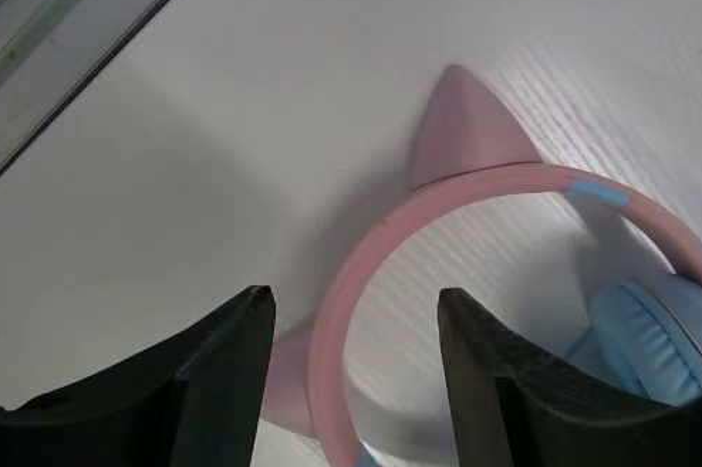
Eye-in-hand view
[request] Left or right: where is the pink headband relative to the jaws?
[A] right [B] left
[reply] [A]
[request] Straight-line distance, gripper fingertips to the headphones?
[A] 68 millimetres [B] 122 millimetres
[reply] [B]
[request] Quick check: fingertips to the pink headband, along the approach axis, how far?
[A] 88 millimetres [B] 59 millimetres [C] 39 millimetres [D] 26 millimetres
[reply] [A]
